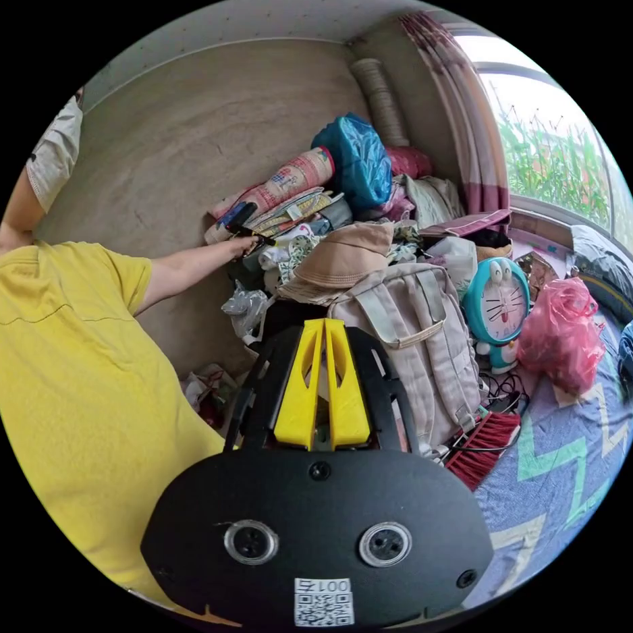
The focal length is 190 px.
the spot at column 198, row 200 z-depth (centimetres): 107.0
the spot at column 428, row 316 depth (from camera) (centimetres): 29.6
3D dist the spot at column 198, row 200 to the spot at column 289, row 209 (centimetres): 85.0
